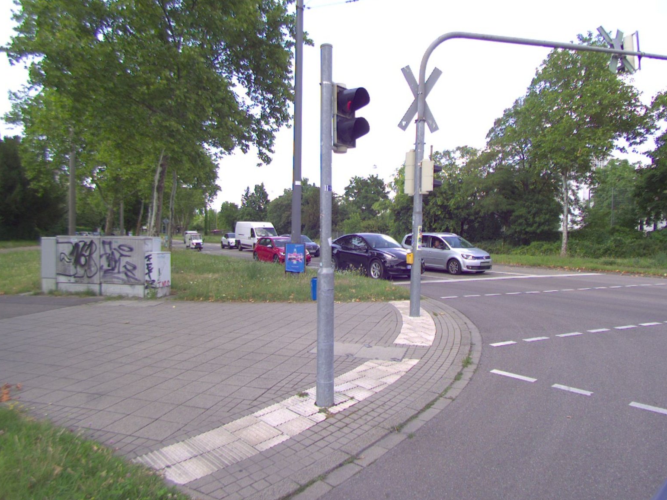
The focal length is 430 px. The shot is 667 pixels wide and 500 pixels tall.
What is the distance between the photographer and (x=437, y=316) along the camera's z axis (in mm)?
8085

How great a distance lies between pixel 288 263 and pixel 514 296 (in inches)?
264

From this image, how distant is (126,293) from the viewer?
10.6m

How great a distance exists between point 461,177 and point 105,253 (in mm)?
33138

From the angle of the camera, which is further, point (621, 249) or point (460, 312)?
point (621, 249)

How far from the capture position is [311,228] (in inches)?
2889

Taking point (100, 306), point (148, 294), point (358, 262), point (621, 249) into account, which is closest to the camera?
point (100, 306)

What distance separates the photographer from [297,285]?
11077 mm

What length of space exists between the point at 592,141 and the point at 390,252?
1711 centimetres

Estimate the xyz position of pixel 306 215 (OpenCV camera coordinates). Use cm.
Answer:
(-428, -532, 6951)

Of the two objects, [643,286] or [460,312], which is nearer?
[460,312]

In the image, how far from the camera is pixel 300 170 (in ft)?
44.6

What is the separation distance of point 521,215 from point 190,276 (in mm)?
29676

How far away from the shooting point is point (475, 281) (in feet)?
45.7

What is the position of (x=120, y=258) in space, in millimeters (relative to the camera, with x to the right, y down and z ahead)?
(-5129, 191, 10599)

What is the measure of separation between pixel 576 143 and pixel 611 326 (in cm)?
2166

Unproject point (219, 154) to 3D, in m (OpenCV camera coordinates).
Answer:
(-8.11, -6.60, 31.18)

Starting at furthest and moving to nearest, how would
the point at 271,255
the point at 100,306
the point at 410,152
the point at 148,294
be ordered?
the point at 271,255 > the point at 148,294 > the point at 100,306 > the point at 410,152

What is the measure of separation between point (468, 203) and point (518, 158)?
19.8 ft

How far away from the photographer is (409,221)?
136ft

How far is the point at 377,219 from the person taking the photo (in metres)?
71.7

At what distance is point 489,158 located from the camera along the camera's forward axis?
3623cm

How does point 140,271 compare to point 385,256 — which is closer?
point 140,271
